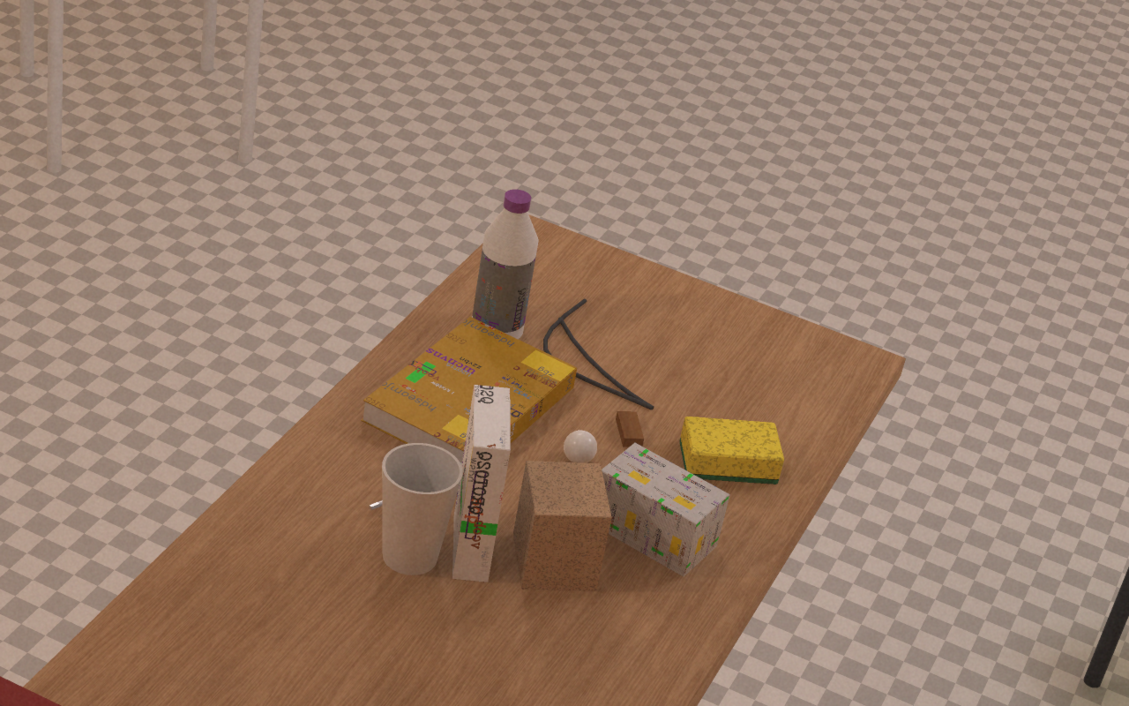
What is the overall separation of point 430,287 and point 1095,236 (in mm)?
1496

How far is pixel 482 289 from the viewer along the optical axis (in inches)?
95.03

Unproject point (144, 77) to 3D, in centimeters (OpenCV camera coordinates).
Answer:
(-89.2, -58.5, 449.5)

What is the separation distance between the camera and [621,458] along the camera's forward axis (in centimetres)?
218.4

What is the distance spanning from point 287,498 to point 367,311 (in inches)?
69.63

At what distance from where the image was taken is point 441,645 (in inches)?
79.70

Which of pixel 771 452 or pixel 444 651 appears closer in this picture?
pixel 444 651

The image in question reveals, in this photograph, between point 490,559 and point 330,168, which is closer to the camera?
point 490,559

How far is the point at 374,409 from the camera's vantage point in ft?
7.45

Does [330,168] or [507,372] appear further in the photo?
[330,168]

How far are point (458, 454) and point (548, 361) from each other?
19.7cm

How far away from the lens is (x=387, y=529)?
6.805 ft

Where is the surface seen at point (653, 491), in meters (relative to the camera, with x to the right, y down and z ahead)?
(0.090, 0.141, 2.147)

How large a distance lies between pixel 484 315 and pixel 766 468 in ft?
1.24

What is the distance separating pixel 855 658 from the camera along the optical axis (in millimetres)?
3348

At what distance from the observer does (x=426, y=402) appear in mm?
2283

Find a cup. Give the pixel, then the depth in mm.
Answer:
[416,505], 2033 mm

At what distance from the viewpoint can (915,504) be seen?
3.69 meters
